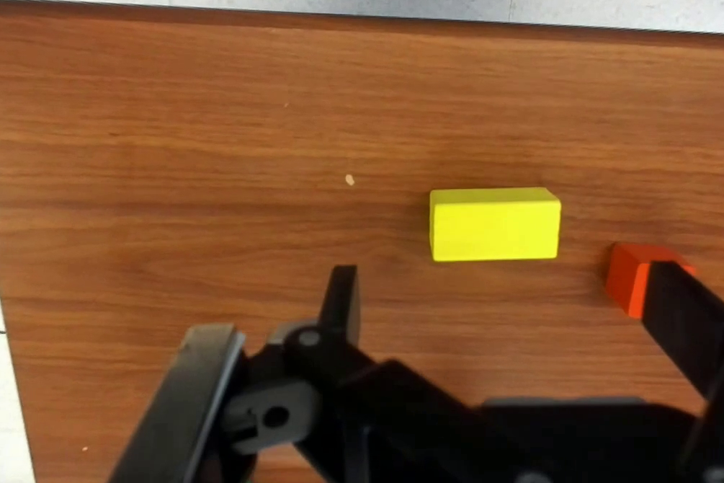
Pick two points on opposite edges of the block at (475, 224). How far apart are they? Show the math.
Real size ≈ 6.2 cm
Edges: (429, 226), (560, 222)
Size in pixels = √((560 − 429)² + (226 − 222)²) = 131 px
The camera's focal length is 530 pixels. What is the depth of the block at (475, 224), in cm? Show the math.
Distance from the camera = focal length × real size ÷ size in pixels = 530 × 6.2 ÷ 131 = 25.1 cm
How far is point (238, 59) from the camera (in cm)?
25.3
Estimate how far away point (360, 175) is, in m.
0.27
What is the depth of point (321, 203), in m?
0.28
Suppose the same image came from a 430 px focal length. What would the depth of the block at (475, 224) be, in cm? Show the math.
Distance from the camera = focal length × real size ÷ size in pixels = 430 × 6.2 ÷ 131 = 20.4 cm
